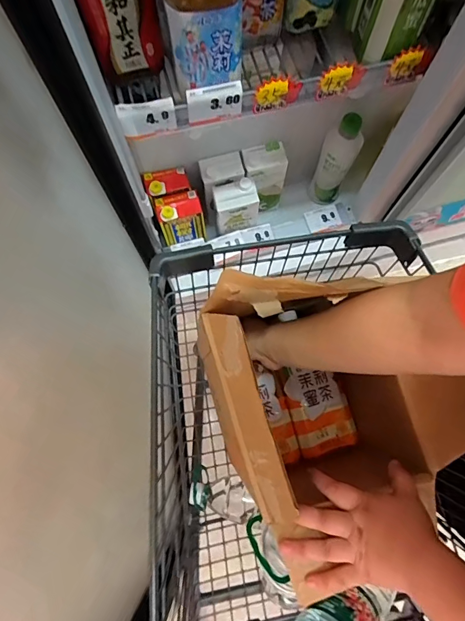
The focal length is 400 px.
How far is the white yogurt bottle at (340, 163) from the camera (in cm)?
88.2
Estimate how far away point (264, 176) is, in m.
0.86
